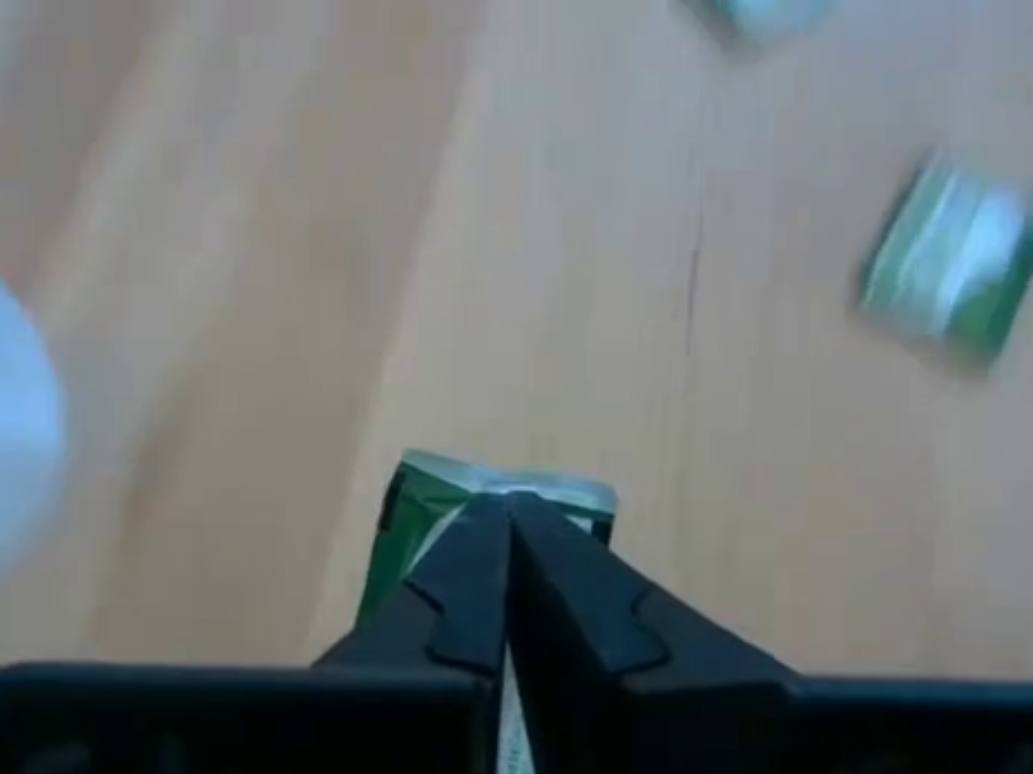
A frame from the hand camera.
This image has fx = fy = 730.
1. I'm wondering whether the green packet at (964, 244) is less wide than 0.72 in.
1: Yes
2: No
2
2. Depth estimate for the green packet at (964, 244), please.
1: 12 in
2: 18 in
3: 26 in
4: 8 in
4
